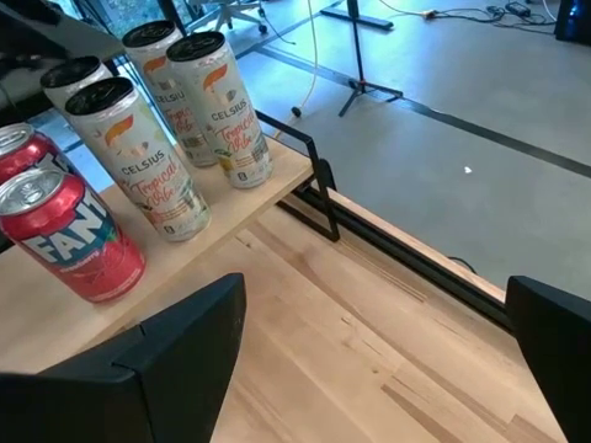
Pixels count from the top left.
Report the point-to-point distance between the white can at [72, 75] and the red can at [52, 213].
about 13.6 cm
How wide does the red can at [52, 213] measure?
about 6.6 cm
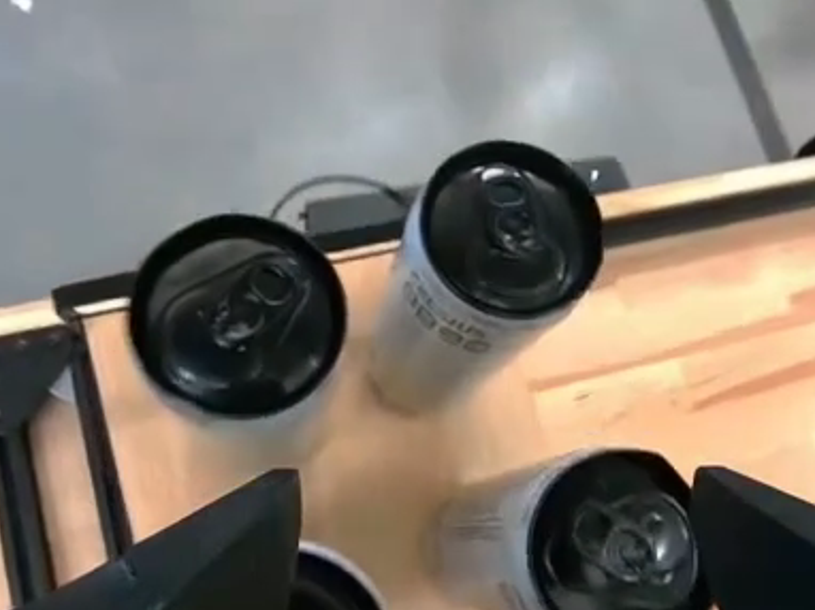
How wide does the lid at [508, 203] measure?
about 5.3 cm
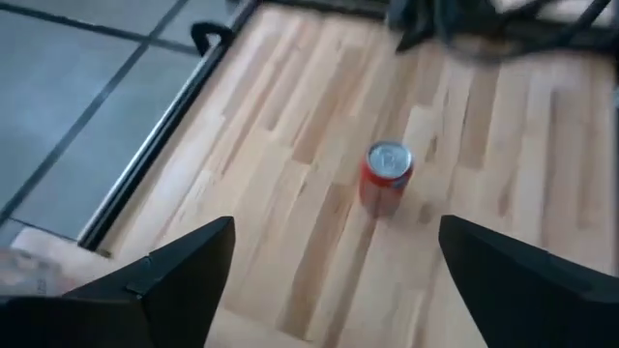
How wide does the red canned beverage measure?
about 6.0 cm
